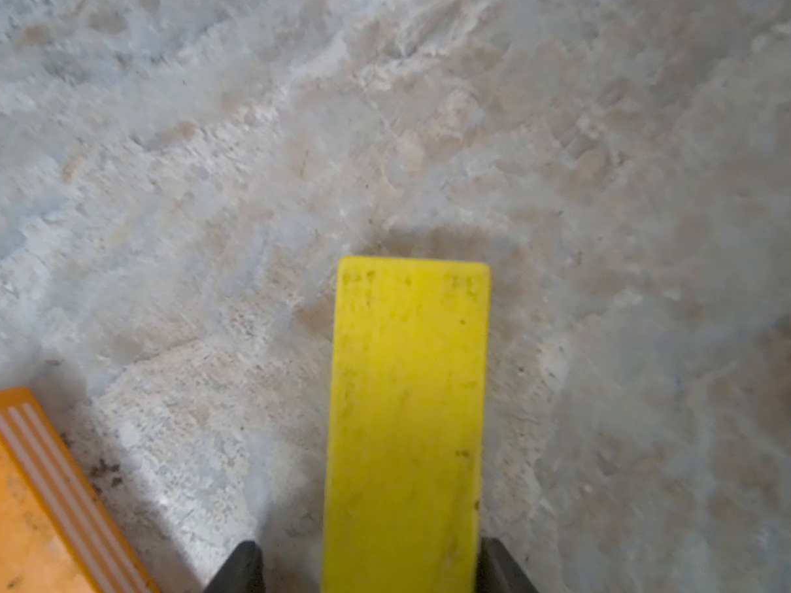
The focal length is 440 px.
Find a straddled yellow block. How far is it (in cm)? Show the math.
Pixel: (418, 569)
Edges: (327, 466), (480, 474)
Span in the image = sqrt((480 - 327)**2 + (474 - 466)**2) = 153 px
True span ~ 2.8 cm
Distance = focal length * true span / span in the image = 440 * 2.8 / 153 = 8.1 cm
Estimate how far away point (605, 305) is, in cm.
10.0
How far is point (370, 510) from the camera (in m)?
0.08
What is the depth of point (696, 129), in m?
0.10
